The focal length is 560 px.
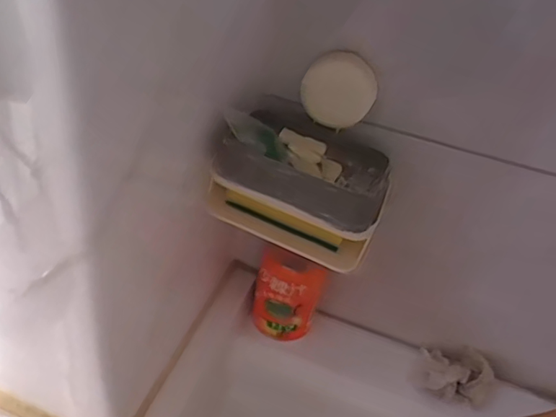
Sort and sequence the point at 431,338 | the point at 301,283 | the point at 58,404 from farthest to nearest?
the point at 431,338, the point at 301,283, the point at 58,404

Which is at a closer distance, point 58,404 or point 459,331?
point 58,404

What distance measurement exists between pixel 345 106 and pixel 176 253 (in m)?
0.223

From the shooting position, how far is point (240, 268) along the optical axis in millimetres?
584

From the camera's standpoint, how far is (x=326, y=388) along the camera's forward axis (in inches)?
20.84

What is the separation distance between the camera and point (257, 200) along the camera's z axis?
415mm

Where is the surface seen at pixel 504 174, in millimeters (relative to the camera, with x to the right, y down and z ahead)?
(167, -25, 432)

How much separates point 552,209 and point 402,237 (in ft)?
0.386

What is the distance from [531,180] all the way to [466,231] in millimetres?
71

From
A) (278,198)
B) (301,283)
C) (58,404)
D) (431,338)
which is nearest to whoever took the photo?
(278,198)

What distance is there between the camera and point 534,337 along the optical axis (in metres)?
0.519

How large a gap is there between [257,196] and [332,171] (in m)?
0.065

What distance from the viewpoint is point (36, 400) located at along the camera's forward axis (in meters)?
0.445

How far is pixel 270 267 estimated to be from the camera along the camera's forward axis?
50.0 centimetres

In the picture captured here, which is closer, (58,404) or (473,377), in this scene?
(58,404)

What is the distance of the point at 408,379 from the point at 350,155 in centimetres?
23.0

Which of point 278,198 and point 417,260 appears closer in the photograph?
point 278,198

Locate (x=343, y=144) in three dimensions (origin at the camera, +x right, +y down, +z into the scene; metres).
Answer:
(0.050, -0.049, 0.441)

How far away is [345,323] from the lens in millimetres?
585

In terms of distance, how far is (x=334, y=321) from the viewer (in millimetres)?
586

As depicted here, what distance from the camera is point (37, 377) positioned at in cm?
44.8

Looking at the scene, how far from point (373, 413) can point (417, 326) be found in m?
0.092

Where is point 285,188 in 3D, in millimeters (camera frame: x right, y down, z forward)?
(5, -14, 388)
